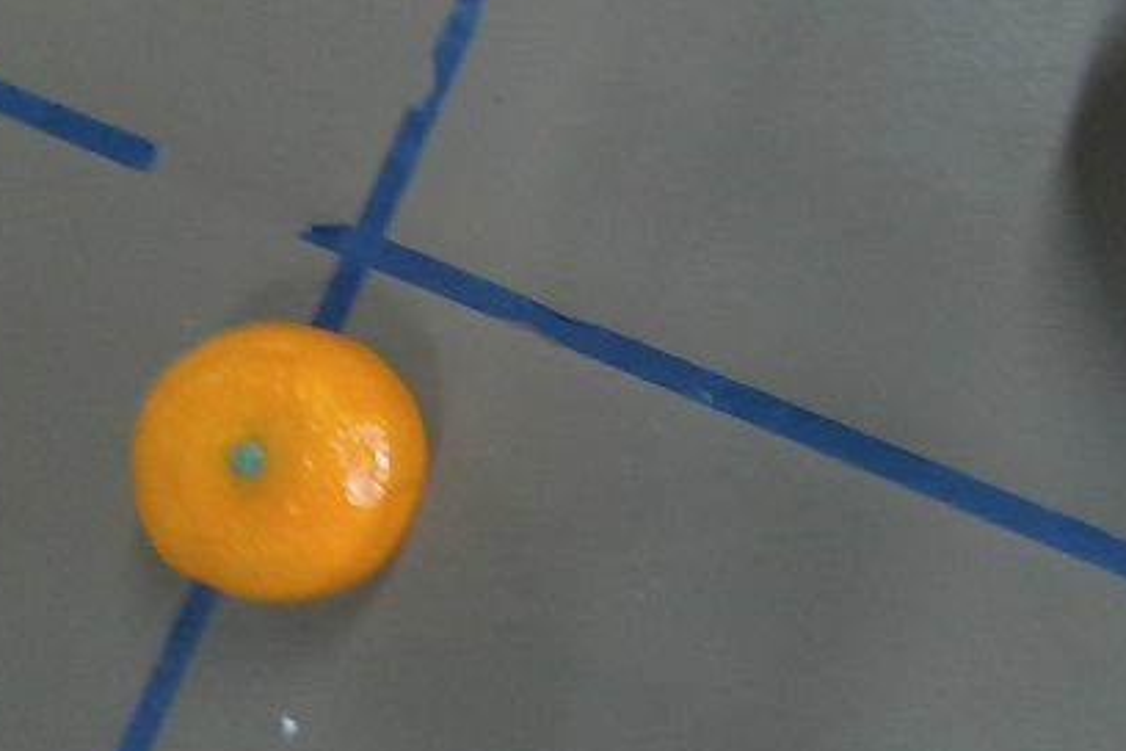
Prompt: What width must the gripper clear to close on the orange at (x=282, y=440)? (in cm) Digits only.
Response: 7.4

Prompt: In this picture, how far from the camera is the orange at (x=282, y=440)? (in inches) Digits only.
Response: 12.6

